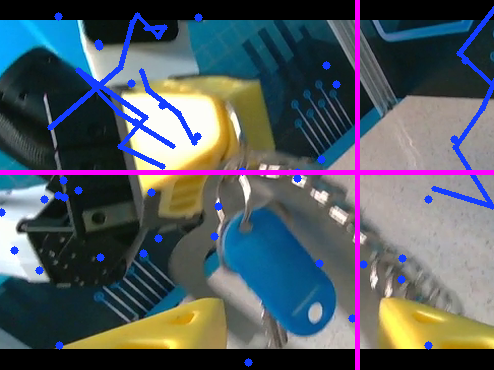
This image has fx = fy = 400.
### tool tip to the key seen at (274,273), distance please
roughly 38 millimeters

